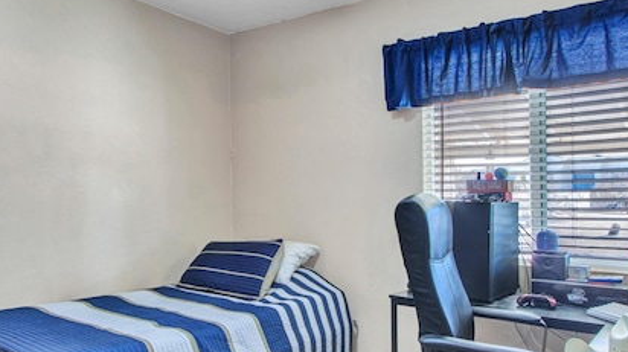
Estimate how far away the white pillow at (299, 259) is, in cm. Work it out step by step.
Edge pixels: (274, 282), (318, 246)
Actual span ~ 35.9 cm
Apparent span = sqrt((318 - 274)**2 + (282 - 246)**2) = 57 px
Focal length ~ 500 px
Depth = focal length * actual span / apparent span = 500 * 35.9 / 57 = 314.9 cm
